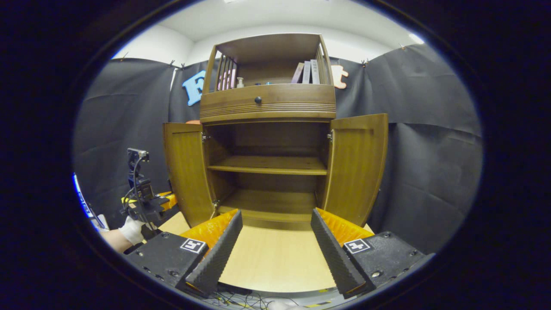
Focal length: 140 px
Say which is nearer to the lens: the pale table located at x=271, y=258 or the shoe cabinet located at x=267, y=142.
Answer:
the pale table
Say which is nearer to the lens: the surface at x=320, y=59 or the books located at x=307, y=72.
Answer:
the surface at x=320, y=59
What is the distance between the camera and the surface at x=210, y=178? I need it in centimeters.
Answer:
around 60.9 cm
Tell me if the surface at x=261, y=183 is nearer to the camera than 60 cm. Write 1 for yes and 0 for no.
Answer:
0
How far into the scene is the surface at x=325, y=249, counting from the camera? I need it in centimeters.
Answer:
around 8.5 cm
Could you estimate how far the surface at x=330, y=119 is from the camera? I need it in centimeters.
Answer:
around 46.1 cm
